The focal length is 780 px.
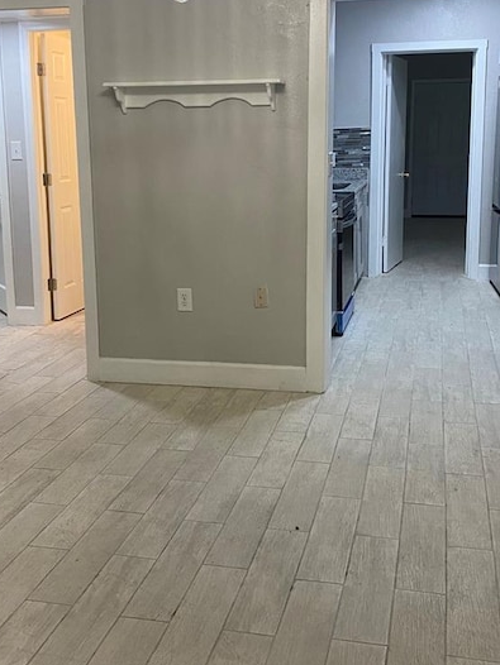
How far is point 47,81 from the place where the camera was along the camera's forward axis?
513 cm

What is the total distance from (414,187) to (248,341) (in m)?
8.04

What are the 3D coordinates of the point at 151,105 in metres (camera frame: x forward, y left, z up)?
(3.77, 0.49, 1.13)

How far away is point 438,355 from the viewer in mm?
4478

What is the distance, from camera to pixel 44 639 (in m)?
2.09

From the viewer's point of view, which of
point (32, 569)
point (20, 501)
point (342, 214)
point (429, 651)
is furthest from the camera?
point (342, 214)

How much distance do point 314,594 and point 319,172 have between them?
207 centimetres

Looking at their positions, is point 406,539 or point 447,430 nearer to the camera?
point 406,539

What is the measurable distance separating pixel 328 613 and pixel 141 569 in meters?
0.59

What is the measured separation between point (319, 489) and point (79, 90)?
2.31 meters

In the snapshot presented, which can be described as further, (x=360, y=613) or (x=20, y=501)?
(x=20, y=501)

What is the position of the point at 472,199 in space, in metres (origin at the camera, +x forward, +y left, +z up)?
(6.59, -1.91, 1.15)

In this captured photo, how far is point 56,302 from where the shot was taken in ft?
18.0

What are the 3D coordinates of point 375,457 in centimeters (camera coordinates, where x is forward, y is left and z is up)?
(318, -50, -50)

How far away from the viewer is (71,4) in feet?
12.2

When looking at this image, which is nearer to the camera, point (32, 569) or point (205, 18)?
point (32, 569)

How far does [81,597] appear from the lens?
2.27 meters

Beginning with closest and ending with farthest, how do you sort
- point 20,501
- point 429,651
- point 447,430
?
point 429,651
point 20,501
point 447,430

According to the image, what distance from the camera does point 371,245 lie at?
6.85 metres

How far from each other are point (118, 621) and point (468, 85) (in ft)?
34.2

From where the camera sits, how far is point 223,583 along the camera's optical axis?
7.63 feet

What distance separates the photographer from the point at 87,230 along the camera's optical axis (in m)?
3.98

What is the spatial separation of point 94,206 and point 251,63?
108 cm
